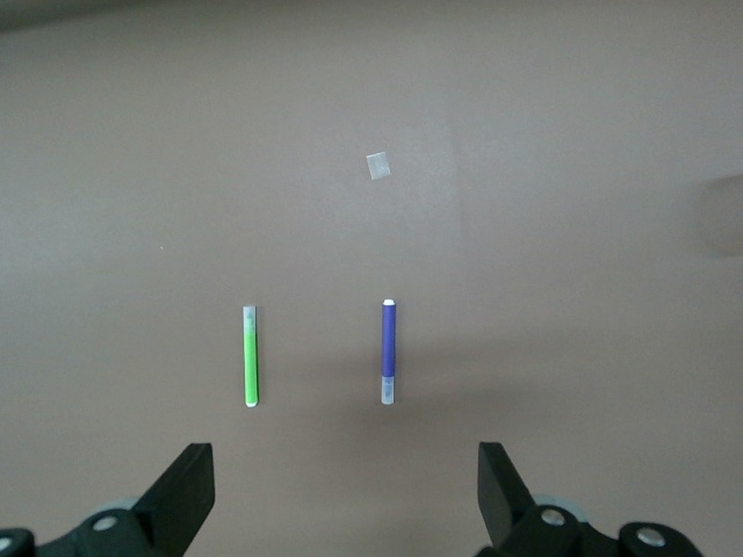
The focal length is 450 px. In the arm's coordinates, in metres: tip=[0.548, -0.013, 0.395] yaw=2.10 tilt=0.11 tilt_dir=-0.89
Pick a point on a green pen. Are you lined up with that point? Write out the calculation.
Green pen: pixel (249, 312)
Where the gripper would land: (403, 299)
Gap right in the picture ≈ -0.196 m
Gap up in the picture ≈ -0.015 m
Picture right, in the arm's axes = (cos(yaw), sin(yaw)) = (cos(2.10), sin(2.10)) = (-0.505, 0.863)
Picture up, in the arm's axes = (-sin(yaw), cos(yaw)) = (-0.863, -0.505)
Move = gap right × picture right + gap up × picture up = -0.196 × (-0.505, 0.863) + (-0.015) × (-0.863, -0.505) = (0.112, -0.162) m
Target = tip + move = (0.548, -0.013) + (0.112, -0.162) = (0.660, -0.175) m
Distance to move = √(0.112² + (-0.162)²) = 0.197 m
Lined up (within 0.02 m)? 0.197 ≥ 0.02, so no
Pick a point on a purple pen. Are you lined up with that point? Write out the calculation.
Purple pen: pixel (388, 308)
Where the gripper would land: (403, 299)
Gap right in the picture ≈ -0.019 m
Gap up in the picture ≈ -0.010 m
Picture right, in the arm's axes = (cos(yaw), sin(yaw)) = (cos(2.10), sin(2.10)) = (-0.505, 0.863)
Picture up, in the arm's axes = (-sin(yaw), cos(yaw)) = (-0.863, -0.505)
Move = gap right × picture right + gap up × picture up = -0.019 × (-0.505, 0.863) + (-0.010) × (-0.863, -0.505) = (0.018, -0.011) m
Target = tip + move = (0.548, -0.013) + (0.018, -0.011) = (0.566, -0.024) m
Distance to move = √(0.018² + (-0.011)²) = 0.021 m
Lined up (within 0.02 m)? 0.021 ≥ 0.02, so no
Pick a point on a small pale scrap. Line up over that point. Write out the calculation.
Small pale scrap: pixel (377, 163)
Where the gripper would land: (403, 299)
Gap right in the picture ≈ -0.029 m
Gap up in the picture ≈ 0.166 m
Picture right, in the arm's axes = (cos(yaw), sin(yaw)) = (cos(2.10), sin(2.10)) = (-0.505, 0.863)
Picture up, in the arm's axes = (-sin(yaw), cos(yaw)) = (-0.863, -0.505)
Move = gap right × picture right + gap up × picture up = -0.029 × (-0.505, 0.863) + 0.166 × (-0.863, -0.505) = (-0.129, -0.109) m
Target = tip + move = (0.548, -0.013) + (-0.129, -0.109) = (0.419, -0.122) m
Distance to move = √((-0.129)² + (-0.109)²) = 0.169 m
Lined up to begin with (within 0.02 m)? 0.169 ≥ 0.02, so no
